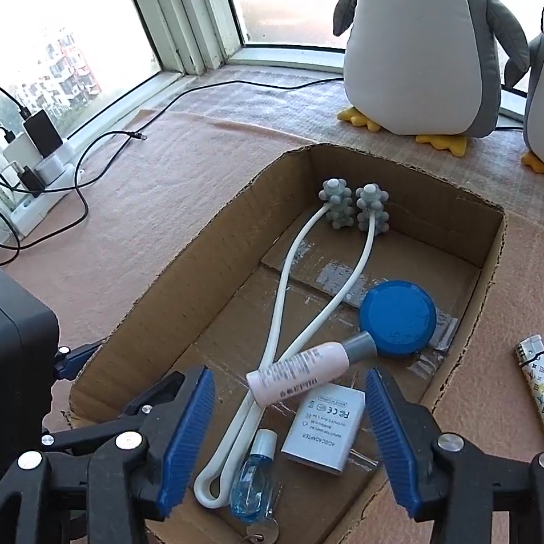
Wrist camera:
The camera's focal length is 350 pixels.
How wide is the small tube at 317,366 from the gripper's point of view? Approx. 20 mm
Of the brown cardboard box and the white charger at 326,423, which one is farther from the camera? The brown cardboard box
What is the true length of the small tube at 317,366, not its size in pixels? Approx. 76 mm
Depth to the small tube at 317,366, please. Approx. 188 mm
